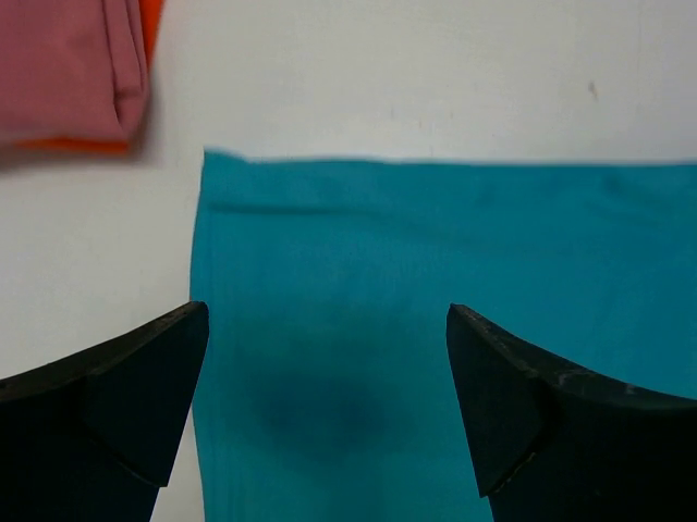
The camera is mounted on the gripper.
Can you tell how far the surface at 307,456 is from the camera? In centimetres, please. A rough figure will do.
Approximately 27 cm.
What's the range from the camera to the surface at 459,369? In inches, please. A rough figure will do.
5 in.
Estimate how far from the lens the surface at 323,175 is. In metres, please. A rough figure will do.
It's roughly 0.27 m from the lens.
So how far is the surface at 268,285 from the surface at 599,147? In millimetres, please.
Close to 224 mm.
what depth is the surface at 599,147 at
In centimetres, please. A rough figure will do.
I'd say 26 cm.
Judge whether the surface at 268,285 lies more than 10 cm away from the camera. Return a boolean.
True
